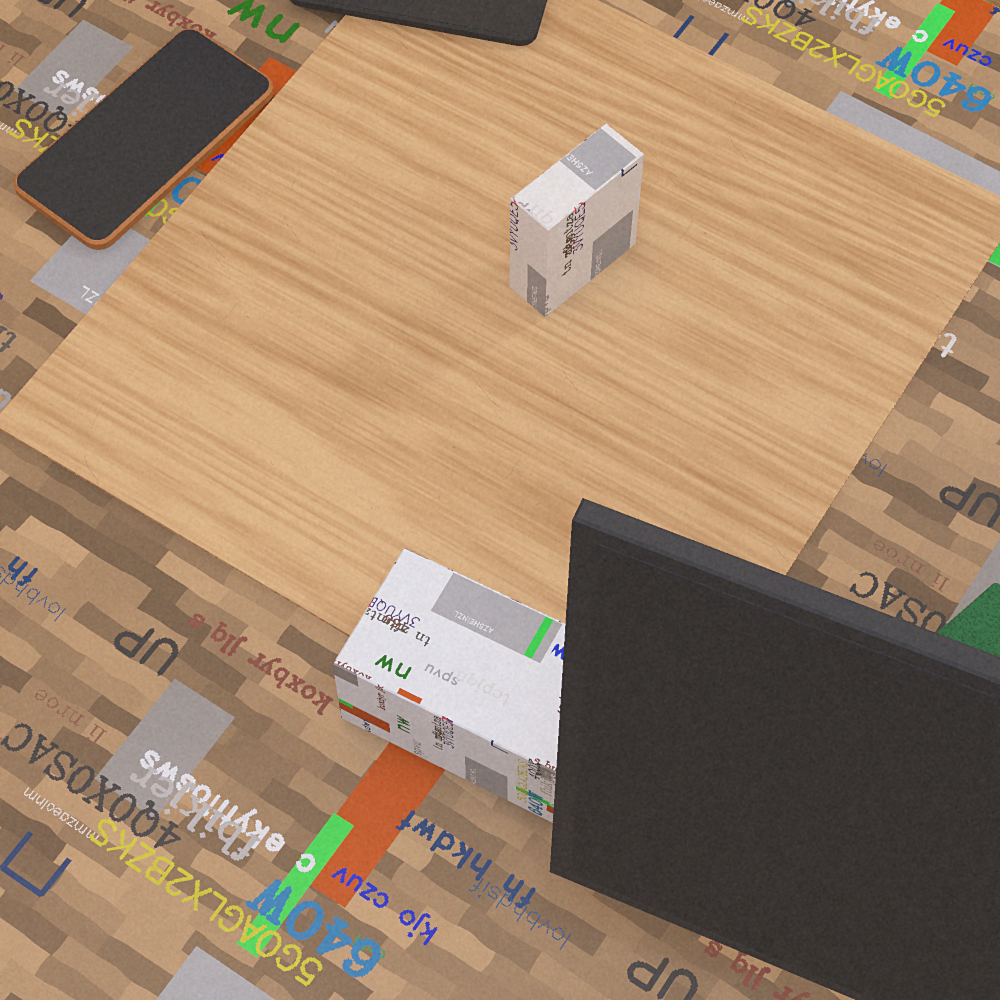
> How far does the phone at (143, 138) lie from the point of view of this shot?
about 124.7cm
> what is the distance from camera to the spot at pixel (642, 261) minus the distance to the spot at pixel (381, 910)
about 17.3cm
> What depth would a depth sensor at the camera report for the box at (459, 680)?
about 102.4cm
